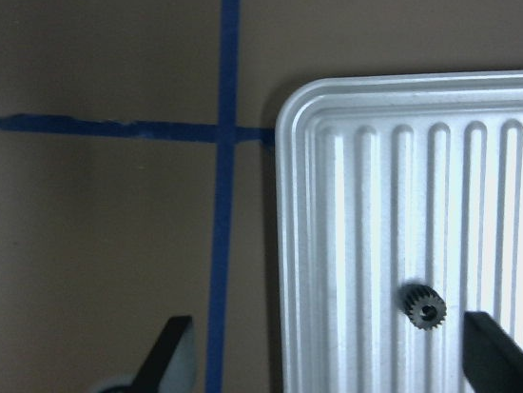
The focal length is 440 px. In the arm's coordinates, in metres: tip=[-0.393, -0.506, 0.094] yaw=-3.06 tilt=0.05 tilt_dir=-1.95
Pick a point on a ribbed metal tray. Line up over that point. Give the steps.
Ribbed metal tray: pixel (448, 183)
Where the gripper would land: (310, 255)
Offset right in the picture ≈ 0.077 m
Offset up in the picture ≈ 0.039 m
Picture right, in the arm's axes = (cos(yaw), sin(yaw)) = (cos(-3.06), sin(-3.06)) = (-0.997, -0.082)
Picture up, in the arm's axes = (-sin(yaw), cos(yaw)) = (0.082, -0.997)
Move = offset right · picture right + offset up · picture up = 0.077 · (-0.997, -0.082) + 0.039 · (0.082, -0.997) = (-0.074, -0.045) m
New position = tip + move = (-0.393, -0.506) + (-0.074, -0.045) = (-0.467, -0.551) m
Length of the move = √((-0.074)² + (-0.045)²) = 0.087 m
Already lined up (within 0.02 m)? 0.087 ≥ 0.02, so no
